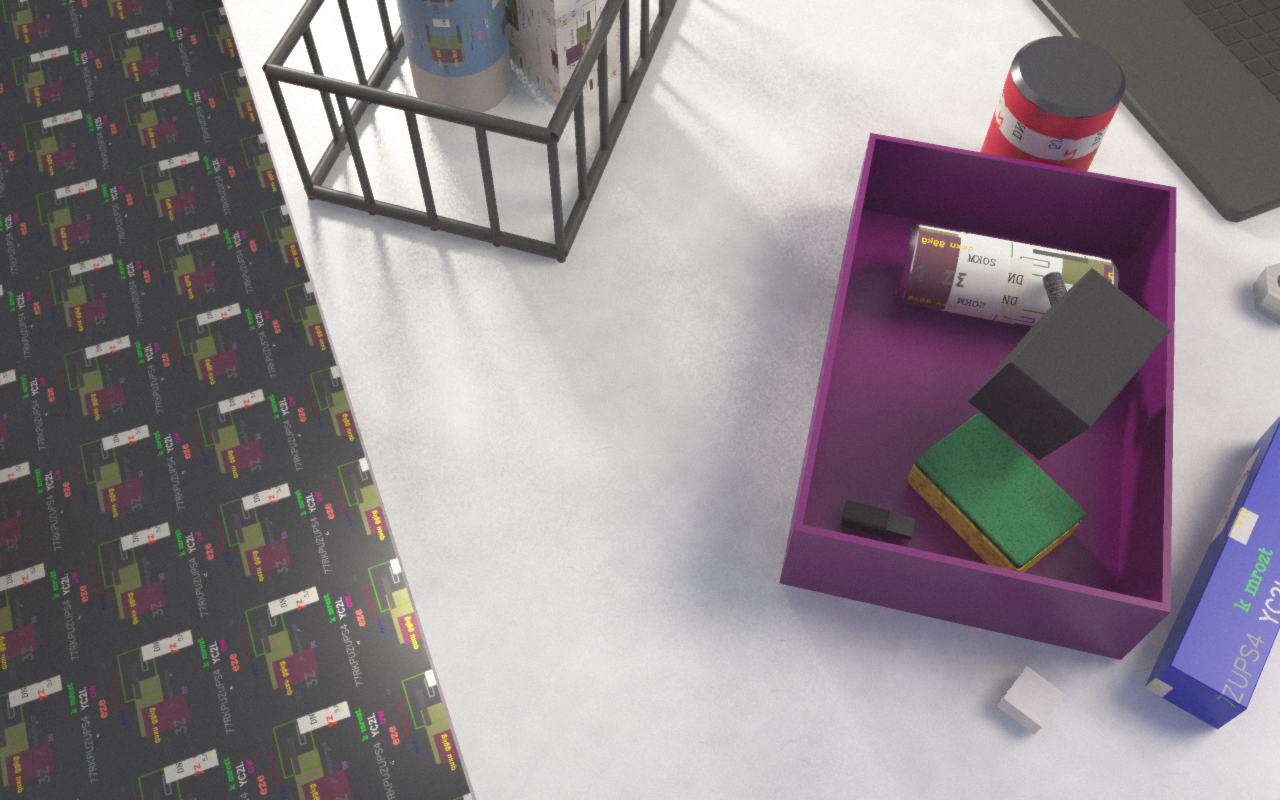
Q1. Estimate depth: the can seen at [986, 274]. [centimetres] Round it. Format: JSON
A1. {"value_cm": 78}

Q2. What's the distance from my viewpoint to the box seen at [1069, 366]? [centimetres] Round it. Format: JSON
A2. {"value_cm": 64}

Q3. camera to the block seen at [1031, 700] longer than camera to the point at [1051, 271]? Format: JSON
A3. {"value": false}

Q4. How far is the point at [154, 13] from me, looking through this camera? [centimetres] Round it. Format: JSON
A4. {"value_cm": 220}

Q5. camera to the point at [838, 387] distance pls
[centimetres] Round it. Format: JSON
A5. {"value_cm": 79}

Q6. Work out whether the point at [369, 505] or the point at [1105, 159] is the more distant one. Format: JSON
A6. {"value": "point at [369, 505]"}

